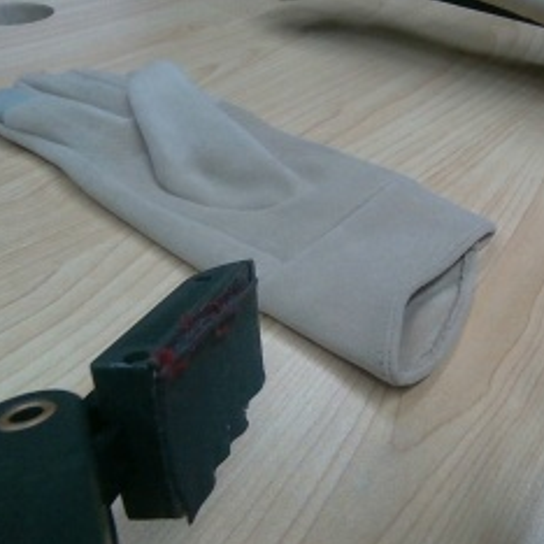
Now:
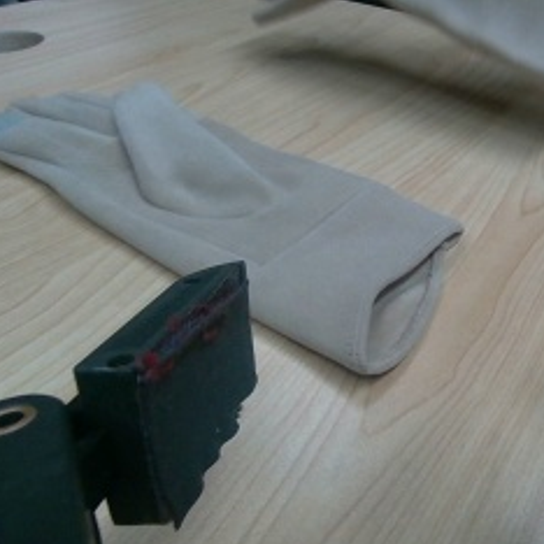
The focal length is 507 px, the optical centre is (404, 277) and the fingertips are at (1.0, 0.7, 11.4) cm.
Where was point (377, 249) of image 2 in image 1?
[406, 249]
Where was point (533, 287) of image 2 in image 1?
out of view
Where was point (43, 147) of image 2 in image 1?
[52, 126]
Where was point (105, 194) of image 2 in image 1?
[118, 178]
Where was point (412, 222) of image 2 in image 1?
[443, 220]
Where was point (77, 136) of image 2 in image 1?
[89, 115]
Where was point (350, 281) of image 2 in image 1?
[378, 283]
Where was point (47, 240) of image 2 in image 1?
[56, 226]
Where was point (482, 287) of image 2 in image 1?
[516, 292]
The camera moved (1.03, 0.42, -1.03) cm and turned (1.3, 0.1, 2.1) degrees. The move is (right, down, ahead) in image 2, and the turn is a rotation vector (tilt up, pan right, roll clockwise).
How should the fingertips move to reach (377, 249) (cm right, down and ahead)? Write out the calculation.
In image 1: (406, 249)
Lens distortion: small
Without the rotation = (406, 249) rotated by (-1.3, -0.1, -2.1) degrees = (404, 260)
Shift in x = 404 - 377 = 27 px
Pixels from centre = 404 - 404 = 0 px
Depth = (focal length * move right - pixels from centre * move ahead) / shift = (507 * 1.03 - 0 * (-1.03)) / 27 = (522.21 - 0) / 27 = 522.21 / 27 = 19.3 cm
Right of the camera = (x - centre x) * depth / focal length = (377 - 404) * 19.3 / 507 = -1.0 cm
Down from the camera = (y - centre y) * depth / focal length = (249 - 277) * 19.3 / 507 = -1.1 cm
Offset = (right, down, depth) - fingertips = (-1.0, -1.1, 19.3) - (1.0, 0.7, 11.4) = (-2.0, -1.8, 7.9) cm
Between the fingers? no
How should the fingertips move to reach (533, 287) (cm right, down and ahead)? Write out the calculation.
In image 1: out of view, so can't triangulate
Depth by eye: about 19.0 cm
Right of the camera = (x - centre x) * depth / focal length = (533 - 404) * 19.0 / 507 = 4.8 cm
Down from the camera = (y - centre y) * depth / focal length = (287 - 277) * 19.0 / 507 = 0.4 cm
Offset = (right, down, depth) - fingertips = (4.8, 0.4, 19.0) - (1.0, 0.7, 11.4) = (3.8, -0.3, 7.6) cm
Between the fingers? no
